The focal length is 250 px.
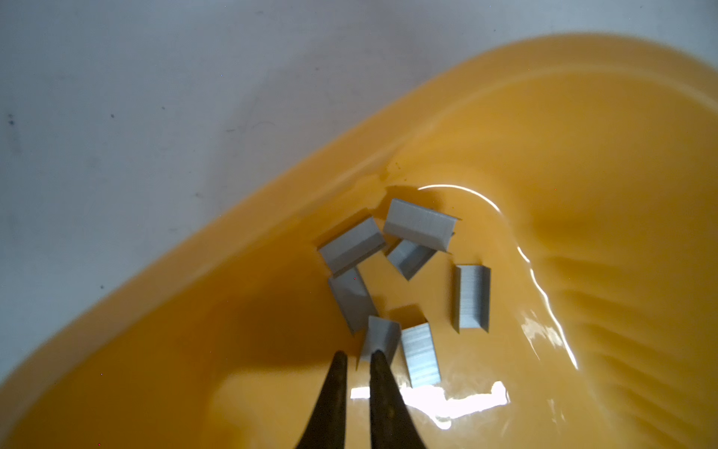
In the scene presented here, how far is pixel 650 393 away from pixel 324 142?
141 millimetres

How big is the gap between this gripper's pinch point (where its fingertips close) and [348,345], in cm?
0.8

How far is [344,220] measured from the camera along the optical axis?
3.90 inches

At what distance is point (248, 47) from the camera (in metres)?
0.099

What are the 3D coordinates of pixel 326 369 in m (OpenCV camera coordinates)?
(-0.013, 0.056, 0.101)

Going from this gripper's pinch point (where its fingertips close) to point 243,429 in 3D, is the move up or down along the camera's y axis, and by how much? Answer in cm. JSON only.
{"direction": "down", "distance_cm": 2.5}

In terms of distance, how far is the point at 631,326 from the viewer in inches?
3.13

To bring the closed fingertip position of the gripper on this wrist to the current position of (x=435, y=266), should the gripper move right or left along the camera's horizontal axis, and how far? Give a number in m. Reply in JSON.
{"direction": "right", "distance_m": 0.033}

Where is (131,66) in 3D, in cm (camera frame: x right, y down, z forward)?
(-8.6, -5.4, 9.6)

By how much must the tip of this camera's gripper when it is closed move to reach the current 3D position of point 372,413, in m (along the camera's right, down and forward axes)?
(0.005, 0.003, -0.019)

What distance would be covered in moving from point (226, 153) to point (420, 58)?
8.6 centimetres

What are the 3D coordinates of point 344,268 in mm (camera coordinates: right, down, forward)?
(-5, 18, 98)

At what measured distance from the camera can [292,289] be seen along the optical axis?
98 mm

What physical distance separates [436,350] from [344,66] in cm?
11.5

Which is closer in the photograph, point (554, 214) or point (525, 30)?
point (554, 214)

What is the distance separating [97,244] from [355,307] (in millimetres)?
102

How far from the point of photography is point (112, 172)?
0.096 m

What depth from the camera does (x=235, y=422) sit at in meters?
0.096

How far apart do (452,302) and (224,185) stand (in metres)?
0.102

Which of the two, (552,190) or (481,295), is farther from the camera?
(481,295)

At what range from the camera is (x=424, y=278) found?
0.338 ft

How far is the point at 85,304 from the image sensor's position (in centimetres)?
9.7

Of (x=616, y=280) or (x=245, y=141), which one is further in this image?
(x=245, y=141)

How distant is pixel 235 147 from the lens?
0.328 feet
